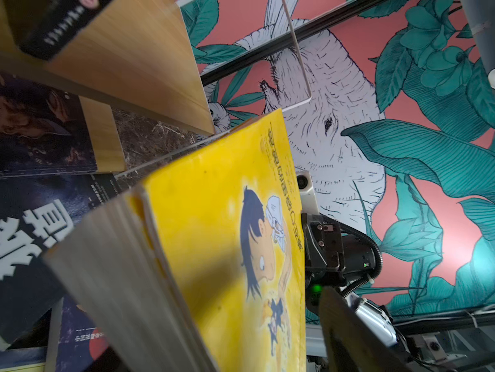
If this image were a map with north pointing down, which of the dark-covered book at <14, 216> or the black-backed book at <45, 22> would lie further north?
The dark-covered book.
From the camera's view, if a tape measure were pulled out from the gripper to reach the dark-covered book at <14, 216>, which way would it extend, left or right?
Left.
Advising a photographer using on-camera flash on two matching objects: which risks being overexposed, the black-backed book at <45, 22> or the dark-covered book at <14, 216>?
The black-backed book.
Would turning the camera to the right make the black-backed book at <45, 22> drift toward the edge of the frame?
Yes.
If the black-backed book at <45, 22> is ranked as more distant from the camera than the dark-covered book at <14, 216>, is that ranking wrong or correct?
Wrong.
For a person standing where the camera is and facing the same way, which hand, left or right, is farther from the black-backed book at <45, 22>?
Right.
